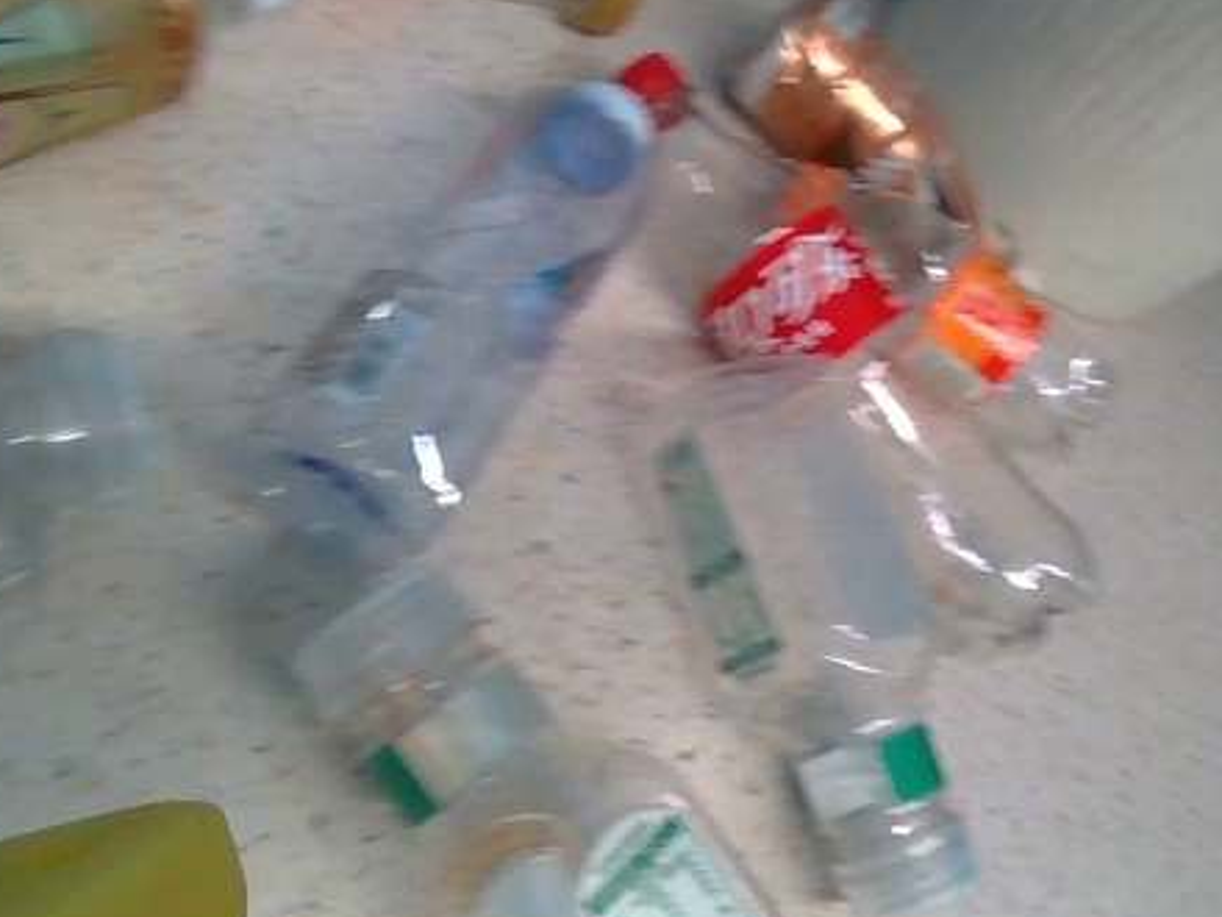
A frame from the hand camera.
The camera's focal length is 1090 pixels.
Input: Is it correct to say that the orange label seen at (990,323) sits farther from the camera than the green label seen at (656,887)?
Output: yes
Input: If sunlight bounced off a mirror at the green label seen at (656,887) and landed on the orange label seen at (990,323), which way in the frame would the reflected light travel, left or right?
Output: right
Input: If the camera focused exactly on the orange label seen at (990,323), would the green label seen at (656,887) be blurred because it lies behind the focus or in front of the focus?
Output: in front of the focus
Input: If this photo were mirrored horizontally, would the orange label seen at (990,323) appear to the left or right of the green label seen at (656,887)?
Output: left
